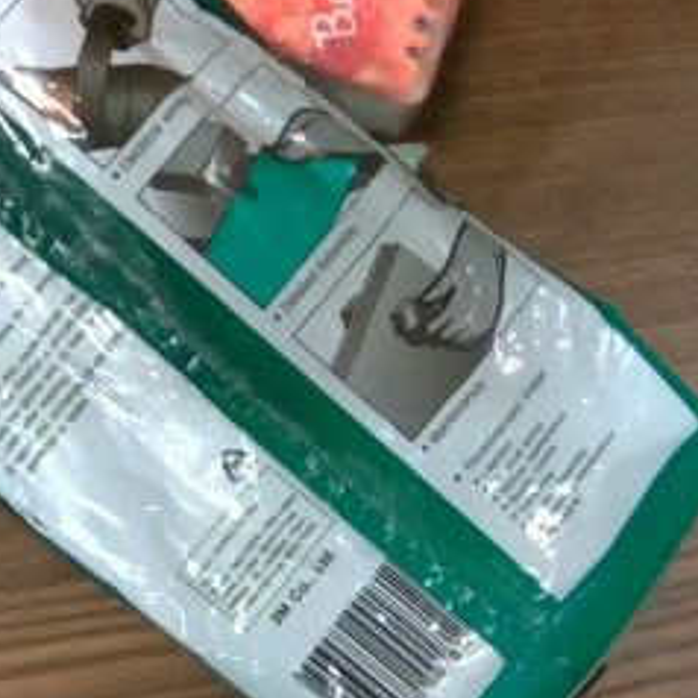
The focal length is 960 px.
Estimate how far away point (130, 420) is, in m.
0.221
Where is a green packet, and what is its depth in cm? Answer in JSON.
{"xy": [359, 447], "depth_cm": 22.4}
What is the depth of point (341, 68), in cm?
24.6
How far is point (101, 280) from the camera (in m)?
0.216
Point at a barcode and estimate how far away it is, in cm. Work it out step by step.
Pixel: (391, 646)
Endpoints: (340, 620), (427, 690)
Span in the image = √((427 − 340)² + (690 − 620)²) = 112 px
Real span ≈ 2.8 cm
Depth = focal length × real span / span in the image = 960 × 2.8 / 112 = 24.0 cm
